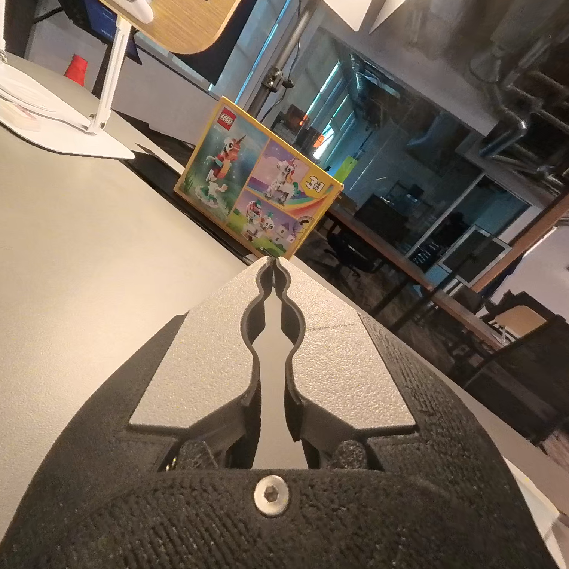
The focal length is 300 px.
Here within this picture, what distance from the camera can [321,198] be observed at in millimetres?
382

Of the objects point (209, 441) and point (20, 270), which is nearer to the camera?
point (209, 441)

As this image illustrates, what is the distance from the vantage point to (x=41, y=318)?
0.158 metres

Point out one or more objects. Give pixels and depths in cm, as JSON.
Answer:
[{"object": "pale worktop", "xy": [32, 238], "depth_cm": 19.9}]

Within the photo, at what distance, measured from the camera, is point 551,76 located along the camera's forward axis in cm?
353.8

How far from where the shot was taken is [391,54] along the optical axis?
13.948 feet

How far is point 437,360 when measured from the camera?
342.3cm

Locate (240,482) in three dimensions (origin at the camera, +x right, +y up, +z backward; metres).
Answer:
(-0.008, -0.034, -0.051)

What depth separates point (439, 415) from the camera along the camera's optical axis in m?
0.068

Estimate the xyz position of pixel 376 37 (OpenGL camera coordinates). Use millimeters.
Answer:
(1260, 3416, -4260)

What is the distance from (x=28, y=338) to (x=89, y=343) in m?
0.027

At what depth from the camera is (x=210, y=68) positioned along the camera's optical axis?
185.7 cm

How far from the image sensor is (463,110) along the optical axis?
4149 mm

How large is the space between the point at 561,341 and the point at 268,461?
77.53 inches

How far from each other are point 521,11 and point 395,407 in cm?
406.7

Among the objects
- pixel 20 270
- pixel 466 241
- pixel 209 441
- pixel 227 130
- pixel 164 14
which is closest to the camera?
pixel 209 441

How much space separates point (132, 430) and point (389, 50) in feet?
18.058

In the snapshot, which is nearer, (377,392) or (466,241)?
(377,392)
